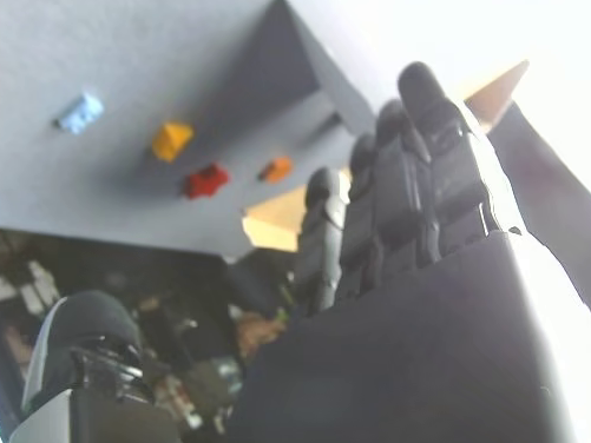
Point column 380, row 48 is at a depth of 300 millimeters.
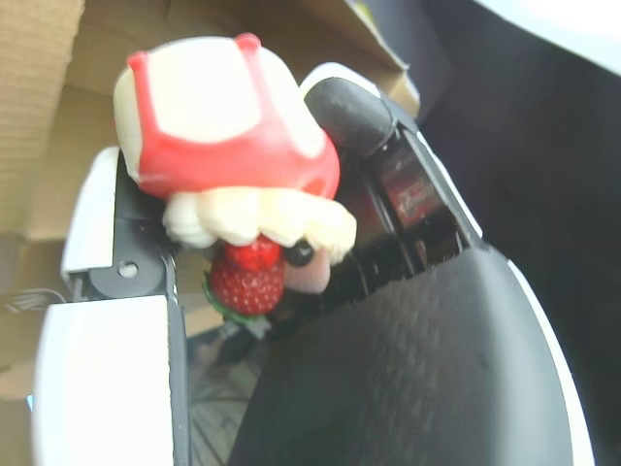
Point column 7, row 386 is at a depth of 185 millimeters.
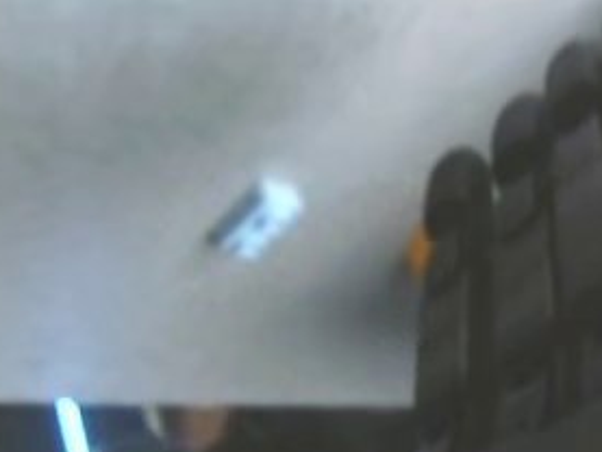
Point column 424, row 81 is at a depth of 256 millimeters.
